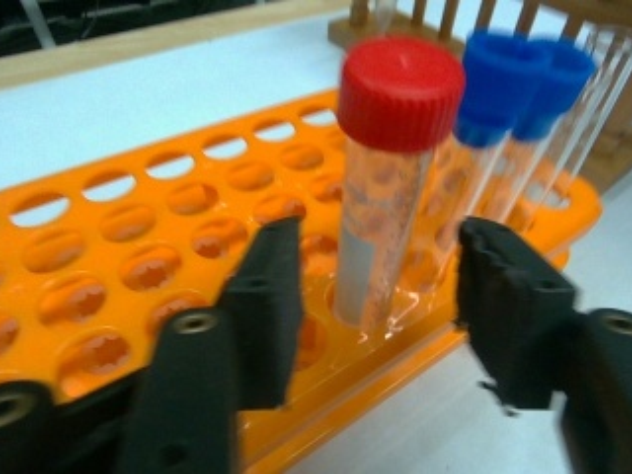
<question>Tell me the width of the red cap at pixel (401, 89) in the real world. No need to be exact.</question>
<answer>2 cm</answer>
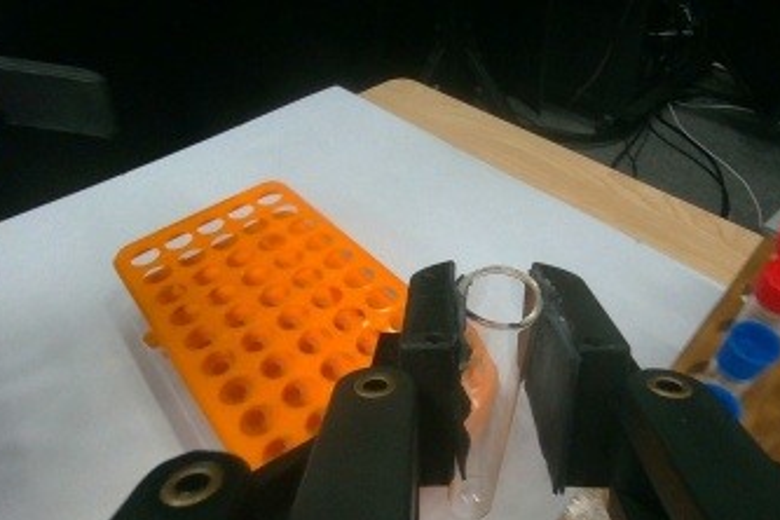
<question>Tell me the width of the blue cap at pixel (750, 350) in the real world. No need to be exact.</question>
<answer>2 cm</answer>
